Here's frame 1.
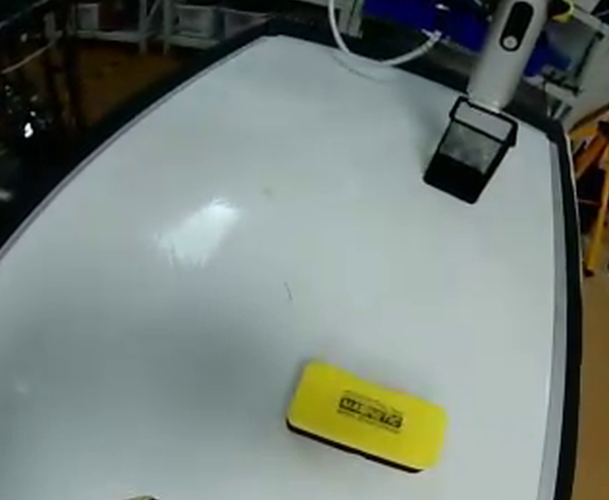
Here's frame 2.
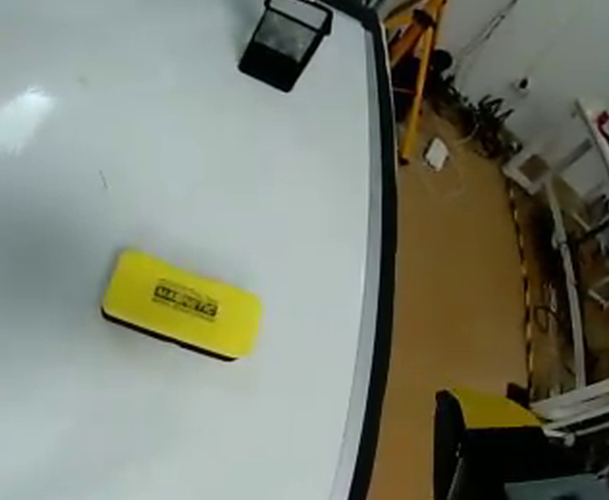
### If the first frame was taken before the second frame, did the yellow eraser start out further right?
yes

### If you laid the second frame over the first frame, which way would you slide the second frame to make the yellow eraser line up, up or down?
down

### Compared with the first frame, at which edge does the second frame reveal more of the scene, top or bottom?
bottom

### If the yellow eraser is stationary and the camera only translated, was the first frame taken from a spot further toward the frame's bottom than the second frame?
no

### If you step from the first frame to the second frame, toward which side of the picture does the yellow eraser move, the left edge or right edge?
left edge

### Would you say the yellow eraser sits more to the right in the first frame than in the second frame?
yes

